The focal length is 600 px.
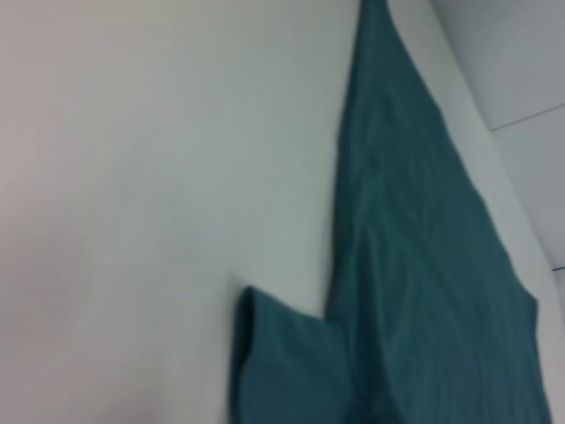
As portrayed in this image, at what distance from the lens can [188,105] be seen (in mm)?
263

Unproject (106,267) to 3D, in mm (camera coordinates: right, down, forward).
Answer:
(-57, 18, 193)

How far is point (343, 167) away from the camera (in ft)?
1.316

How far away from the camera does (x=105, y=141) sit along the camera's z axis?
21.0 cm

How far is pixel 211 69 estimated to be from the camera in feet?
0.950

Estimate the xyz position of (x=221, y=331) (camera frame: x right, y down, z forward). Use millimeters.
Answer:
(-24, 47, 234)

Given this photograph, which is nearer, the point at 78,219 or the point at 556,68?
the point at 78,219

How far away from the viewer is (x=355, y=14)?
533 millimetres

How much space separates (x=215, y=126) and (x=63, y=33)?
84 mm

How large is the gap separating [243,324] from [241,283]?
0.059 ft

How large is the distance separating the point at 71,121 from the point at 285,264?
132 millimetres

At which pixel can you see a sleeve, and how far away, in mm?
(287, 378), 265 mm

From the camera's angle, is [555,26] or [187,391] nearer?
[187,391]

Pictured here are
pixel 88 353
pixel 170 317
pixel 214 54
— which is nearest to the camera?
pixel 88 353

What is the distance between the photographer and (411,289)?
1.445ft

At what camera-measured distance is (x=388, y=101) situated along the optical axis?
526mm

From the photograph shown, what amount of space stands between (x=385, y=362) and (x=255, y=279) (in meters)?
0.124

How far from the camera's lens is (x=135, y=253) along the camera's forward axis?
0.677ft
